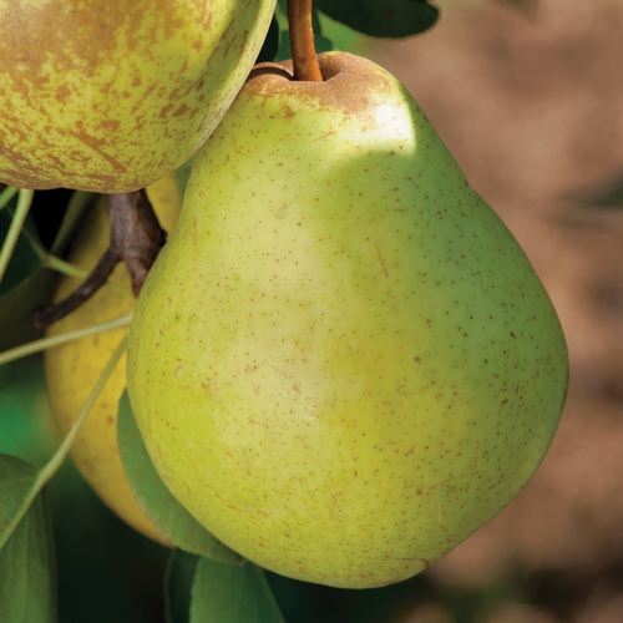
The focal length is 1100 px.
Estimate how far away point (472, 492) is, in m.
0.184
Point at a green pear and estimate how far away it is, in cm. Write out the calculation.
Location: (340, 337)
Edge pixels: (322, 56), (374, 583)
Size in pixels = sqrt((374 - 322)^2 + (583 - 56)^2) = 530 px
Real size ≈ 8.7 cm
Depth = focal length * real size / size in pixels = 1100 * 8.7 / 530 = 18.1 cm
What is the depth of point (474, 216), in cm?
18.9
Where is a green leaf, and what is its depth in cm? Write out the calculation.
Location: (162, 495)
Edge pixels: (118, 404), (229, 563)
Size in pixels = sqrt((229 - 118)^2 + (563 - 404)^2) = 194 px
Real size ≈ 3.8 cm
Depth = focal length * real size / size in pixels = 1100 * 3.8 / 194 = 21.5 cm
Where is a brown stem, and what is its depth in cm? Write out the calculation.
Location: (122, 248)
Edge pixels: (42, 329), (152, 208)
Size in pixels = sqrt((152 - 42)^2 + (329 - 208)^2) = 164 px
Real size ≈ 3.4 cm
Depth = focal length * real size / size in pixels = 1100 * 3.4 / 164 = 22.8 cm
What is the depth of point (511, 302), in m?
0.185
